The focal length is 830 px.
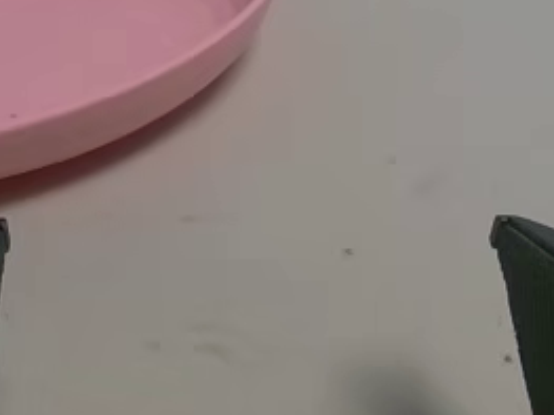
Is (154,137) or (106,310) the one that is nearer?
(106,310)

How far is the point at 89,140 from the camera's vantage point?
0.654ft

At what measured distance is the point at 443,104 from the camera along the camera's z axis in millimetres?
222

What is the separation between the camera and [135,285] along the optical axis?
0.171 m

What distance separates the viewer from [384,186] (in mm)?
195

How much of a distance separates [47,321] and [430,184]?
0.091 meters

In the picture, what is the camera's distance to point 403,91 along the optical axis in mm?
228

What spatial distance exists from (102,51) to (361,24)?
8.1 cm

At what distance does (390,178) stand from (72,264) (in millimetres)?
76

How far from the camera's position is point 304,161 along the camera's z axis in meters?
0.204

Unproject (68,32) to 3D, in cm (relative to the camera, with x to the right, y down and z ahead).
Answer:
(-6.6, -5.6, 25.7)

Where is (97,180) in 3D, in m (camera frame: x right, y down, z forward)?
(-0.044, -0.007, 0.202)

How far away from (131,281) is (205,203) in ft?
0.098

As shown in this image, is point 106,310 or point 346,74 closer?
point 106,310

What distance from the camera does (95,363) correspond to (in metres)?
0.154

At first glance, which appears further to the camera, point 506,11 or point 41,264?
point 506,11

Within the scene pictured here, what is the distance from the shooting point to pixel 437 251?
176mm

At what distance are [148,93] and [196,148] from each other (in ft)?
0.064

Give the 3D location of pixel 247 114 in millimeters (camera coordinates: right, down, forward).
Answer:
(-8, -25, 224)

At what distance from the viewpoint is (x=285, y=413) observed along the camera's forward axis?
143 mm
